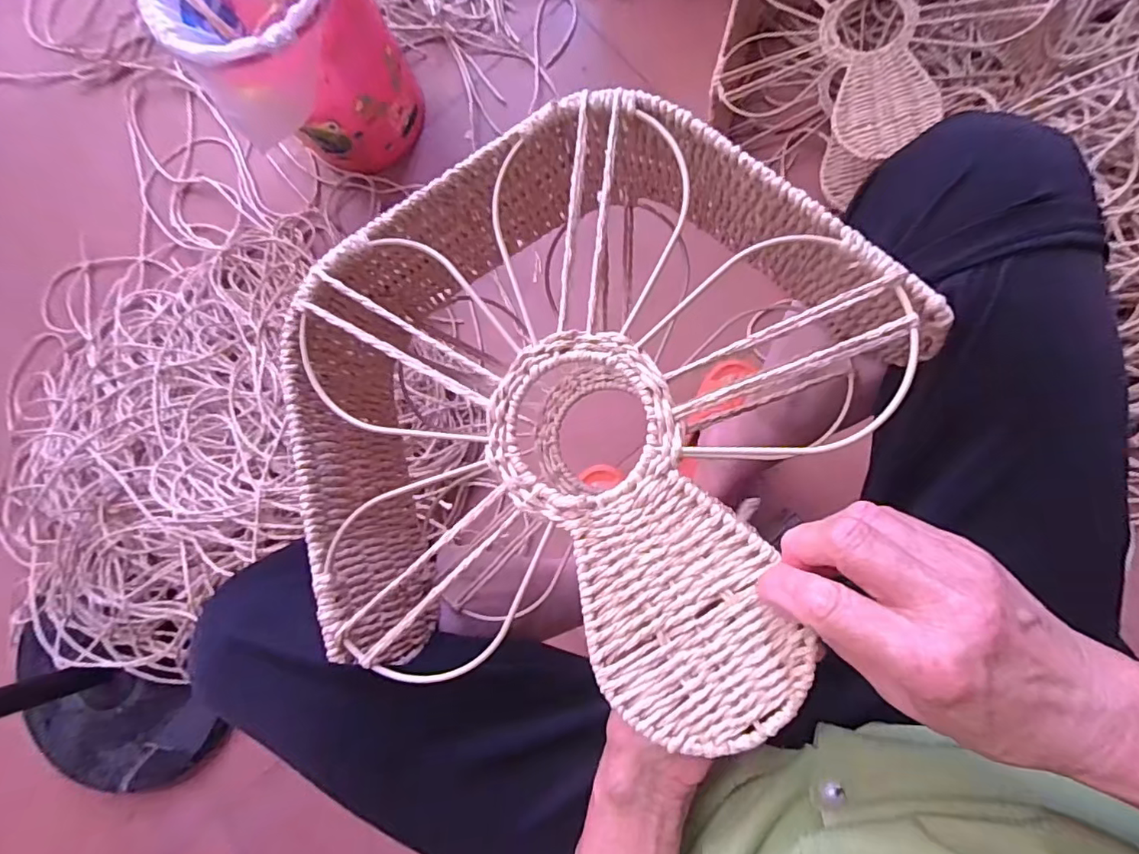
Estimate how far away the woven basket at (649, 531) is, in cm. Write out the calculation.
Endpoints: (624, 90), (397, 670)
Real size ≈ 39.6 cm
Size in the image = √((624 - 397)² + (670 - 90)²) = 623 px
Focal length ≈ 540 px
Depth = focal length · real size / size in the image = 540 · 39.6 / 623 = 34.3 cm
